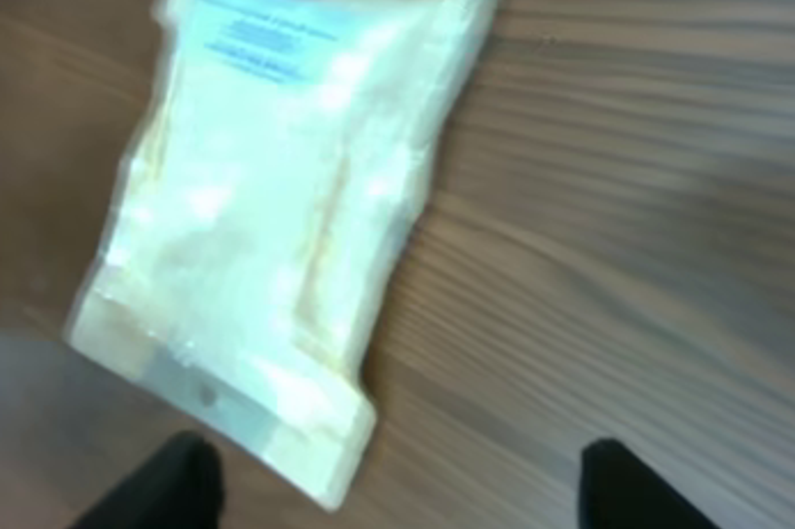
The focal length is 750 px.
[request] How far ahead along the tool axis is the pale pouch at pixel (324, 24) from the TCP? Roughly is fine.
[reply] 8 inches.
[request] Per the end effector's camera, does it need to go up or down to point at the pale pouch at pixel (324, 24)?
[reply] Up.
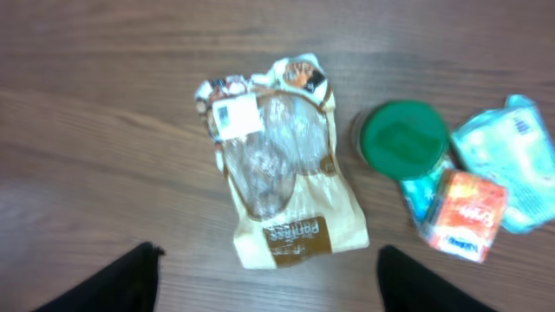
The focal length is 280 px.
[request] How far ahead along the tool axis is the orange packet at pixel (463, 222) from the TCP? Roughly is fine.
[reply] 6 inches.
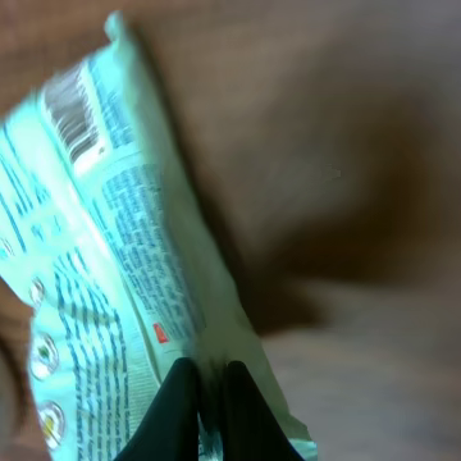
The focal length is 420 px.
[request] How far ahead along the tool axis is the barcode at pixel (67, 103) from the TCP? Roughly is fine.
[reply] 2 inches.
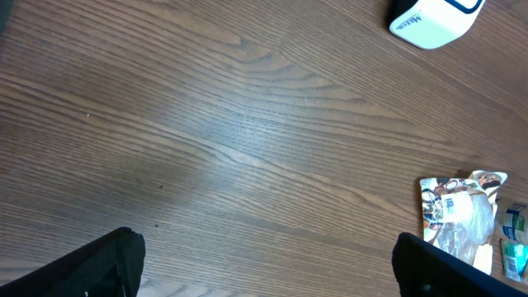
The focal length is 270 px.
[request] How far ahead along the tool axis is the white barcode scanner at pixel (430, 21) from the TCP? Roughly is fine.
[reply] 12 inches.
